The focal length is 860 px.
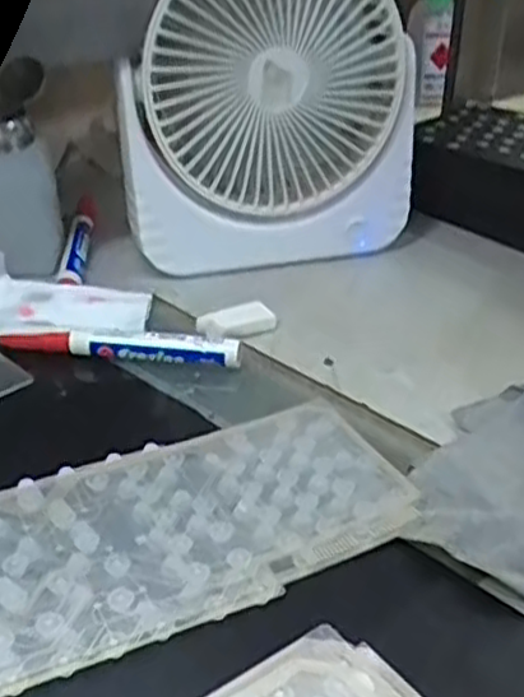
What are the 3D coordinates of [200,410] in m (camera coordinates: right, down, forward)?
(-0.033, 0.034, 0.463)

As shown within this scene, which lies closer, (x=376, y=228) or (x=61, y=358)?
(x=61, y=358)

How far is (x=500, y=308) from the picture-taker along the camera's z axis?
0.563 m

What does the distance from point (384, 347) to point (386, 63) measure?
0.612ft

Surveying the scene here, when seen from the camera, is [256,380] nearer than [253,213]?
Yes

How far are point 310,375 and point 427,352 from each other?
7.3 cm

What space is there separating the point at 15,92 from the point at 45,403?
22.0 cm

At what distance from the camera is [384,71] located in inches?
22.28

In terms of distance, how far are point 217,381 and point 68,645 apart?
0.212 metres

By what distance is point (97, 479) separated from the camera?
402 millimetres

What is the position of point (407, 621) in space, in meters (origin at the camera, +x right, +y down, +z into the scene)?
(0.057, 0.107, 0.329)

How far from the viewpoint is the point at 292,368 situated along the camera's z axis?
503 millimetres

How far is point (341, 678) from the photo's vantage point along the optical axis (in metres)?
0.296

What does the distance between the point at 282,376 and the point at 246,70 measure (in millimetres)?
195

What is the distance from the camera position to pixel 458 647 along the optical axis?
32.1cm

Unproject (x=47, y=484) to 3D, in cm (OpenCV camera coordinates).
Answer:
(-10.1, 6.4, 40.0)

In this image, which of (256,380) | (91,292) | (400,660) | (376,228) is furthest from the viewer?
(376,228)

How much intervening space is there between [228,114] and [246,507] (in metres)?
0.286

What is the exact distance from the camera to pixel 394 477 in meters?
0.393

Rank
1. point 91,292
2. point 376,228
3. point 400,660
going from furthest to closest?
point 376,228 → point 91,292 → point 400,660

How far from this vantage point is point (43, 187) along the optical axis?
59.1 centimetres

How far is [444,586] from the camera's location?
348mm

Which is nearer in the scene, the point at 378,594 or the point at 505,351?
the point at 378,594
